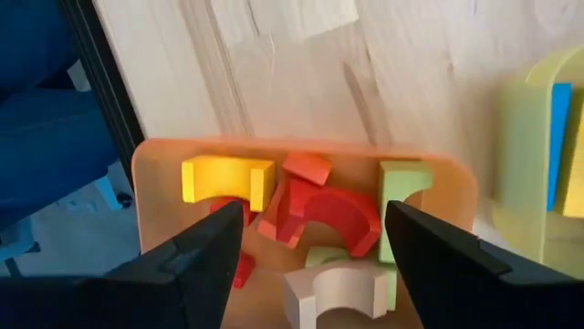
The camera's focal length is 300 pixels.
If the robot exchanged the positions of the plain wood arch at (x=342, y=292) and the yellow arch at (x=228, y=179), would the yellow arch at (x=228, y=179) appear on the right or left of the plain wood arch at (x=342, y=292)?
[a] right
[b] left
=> [a] right
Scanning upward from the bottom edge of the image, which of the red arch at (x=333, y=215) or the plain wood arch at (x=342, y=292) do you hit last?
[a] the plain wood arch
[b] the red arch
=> [b] the red arch
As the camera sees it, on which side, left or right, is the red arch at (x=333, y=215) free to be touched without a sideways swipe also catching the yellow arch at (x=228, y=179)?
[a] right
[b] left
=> [a] right
